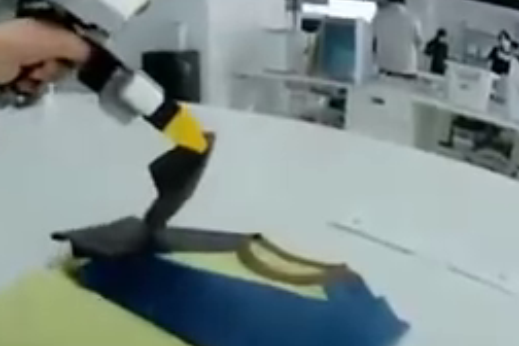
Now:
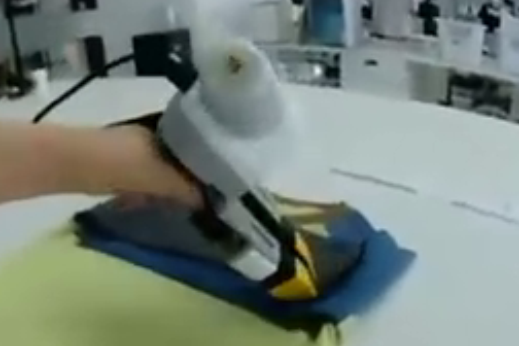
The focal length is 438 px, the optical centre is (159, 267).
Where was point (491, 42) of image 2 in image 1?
[498, 86]
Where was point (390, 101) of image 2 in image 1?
[393, 147]
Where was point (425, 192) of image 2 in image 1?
[423, 253]
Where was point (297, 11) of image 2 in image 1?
[308, 39]
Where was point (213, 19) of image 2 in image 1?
[222, 42]
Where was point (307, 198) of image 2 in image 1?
[309, 256]
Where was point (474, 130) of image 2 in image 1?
[474, 186]
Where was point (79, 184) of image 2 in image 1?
moved
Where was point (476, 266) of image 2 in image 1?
[466, 337]
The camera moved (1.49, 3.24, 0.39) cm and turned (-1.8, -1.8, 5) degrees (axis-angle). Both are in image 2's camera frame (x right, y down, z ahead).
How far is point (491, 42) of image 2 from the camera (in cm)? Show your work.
Match in image 1: (498, 86)
Lens distortion: too large to triangulate
Depth by eye ≈ 154.8 cm
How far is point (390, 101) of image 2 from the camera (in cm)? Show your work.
Match in image 1: (393, 147)
Lens distortion: too large to triangulate
Depth by eye ≈ 89.9 cm
